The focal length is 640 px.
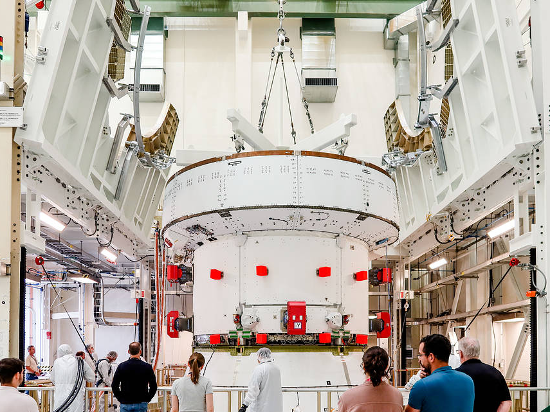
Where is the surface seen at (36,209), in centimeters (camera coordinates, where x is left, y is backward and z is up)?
(339, -917, -6)

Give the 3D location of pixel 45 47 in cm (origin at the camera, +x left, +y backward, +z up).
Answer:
(306, -862, 211)

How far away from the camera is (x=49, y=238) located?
19.9 metres

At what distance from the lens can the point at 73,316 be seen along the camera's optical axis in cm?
2814

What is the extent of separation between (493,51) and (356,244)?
377 centimetres

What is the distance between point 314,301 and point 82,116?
15.3 ft

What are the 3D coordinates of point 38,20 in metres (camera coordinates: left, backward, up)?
(6.98, -19.06, 5.49)

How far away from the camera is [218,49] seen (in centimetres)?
1888

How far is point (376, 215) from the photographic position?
10000 millimetres

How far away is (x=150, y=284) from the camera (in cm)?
1824

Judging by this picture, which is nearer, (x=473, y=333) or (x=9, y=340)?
(x=9, y=340)

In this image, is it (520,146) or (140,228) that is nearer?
(520,146)

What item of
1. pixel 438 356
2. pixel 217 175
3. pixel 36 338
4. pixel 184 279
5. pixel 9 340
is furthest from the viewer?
pixel 36 338

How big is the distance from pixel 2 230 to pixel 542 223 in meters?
6.66

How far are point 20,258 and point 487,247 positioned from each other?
11.5 m

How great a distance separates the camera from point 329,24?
18523mm

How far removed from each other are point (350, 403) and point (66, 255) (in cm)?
2064

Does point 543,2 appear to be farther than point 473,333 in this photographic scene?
No

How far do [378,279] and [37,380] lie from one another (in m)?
7.10

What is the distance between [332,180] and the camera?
9.58 m

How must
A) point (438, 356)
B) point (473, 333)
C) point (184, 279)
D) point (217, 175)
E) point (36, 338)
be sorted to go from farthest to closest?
point (36, 338) > point (473, 333) > point (184, 279) > point (217, 175) > point (438, 356)

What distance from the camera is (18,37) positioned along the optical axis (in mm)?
8440

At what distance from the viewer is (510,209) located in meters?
13.5
